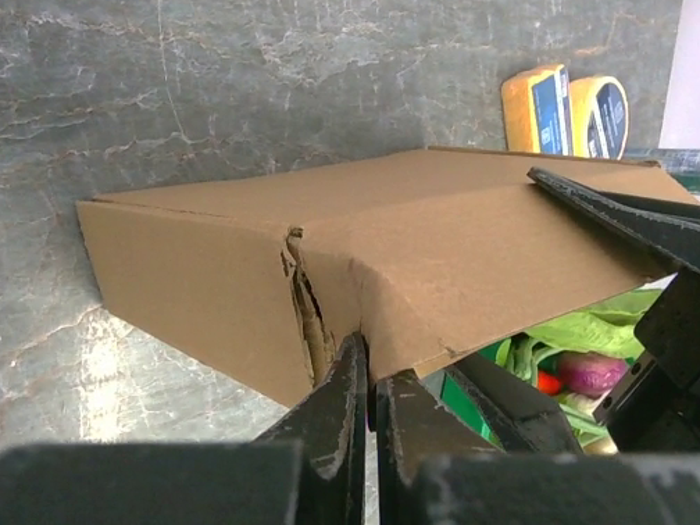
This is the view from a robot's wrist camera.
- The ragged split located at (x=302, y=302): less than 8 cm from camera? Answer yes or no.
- no
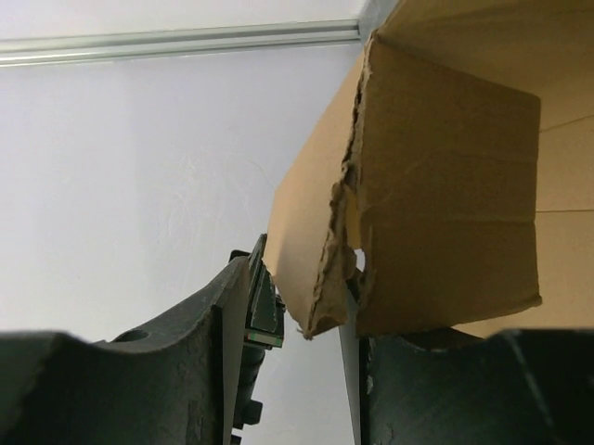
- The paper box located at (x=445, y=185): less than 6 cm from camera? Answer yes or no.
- no
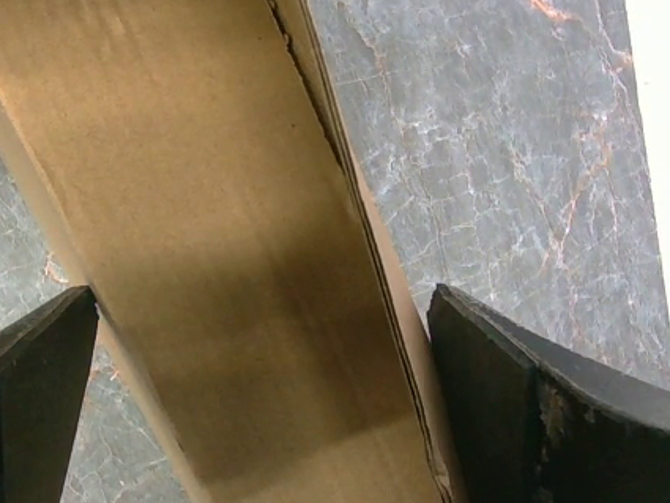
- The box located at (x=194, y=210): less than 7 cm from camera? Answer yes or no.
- no
